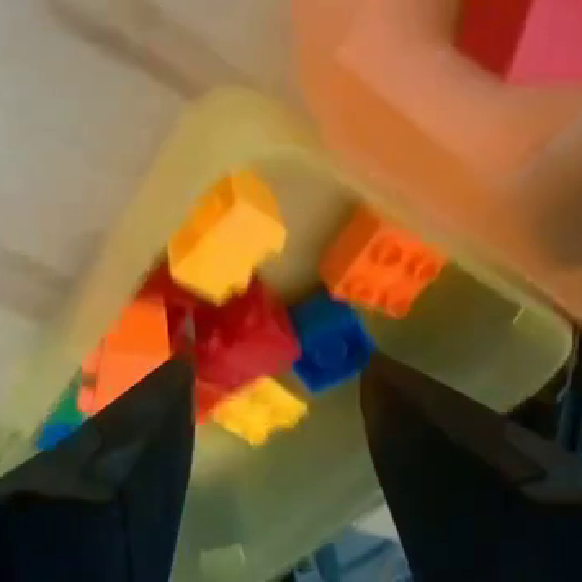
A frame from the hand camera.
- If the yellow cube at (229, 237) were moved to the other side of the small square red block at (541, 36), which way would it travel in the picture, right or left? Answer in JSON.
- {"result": "right"}
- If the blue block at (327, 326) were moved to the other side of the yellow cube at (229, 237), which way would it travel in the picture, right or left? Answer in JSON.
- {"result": "left"}
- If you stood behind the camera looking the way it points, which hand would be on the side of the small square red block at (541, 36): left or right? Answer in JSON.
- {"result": "right"}
